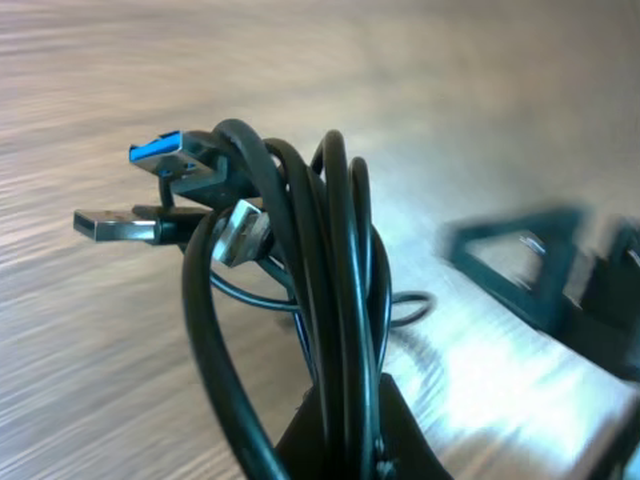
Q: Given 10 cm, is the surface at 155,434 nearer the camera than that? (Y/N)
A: N
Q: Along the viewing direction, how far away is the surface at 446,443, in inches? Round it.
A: around 12 in
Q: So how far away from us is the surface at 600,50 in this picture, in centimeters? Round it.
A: around 53 cm
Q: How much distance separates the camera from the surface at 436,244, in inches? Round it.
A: around 13 in
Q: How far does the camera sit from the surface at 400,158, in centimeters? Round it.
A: around 34 cm
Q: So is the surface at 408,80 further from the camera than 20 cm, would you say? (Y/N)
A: Y
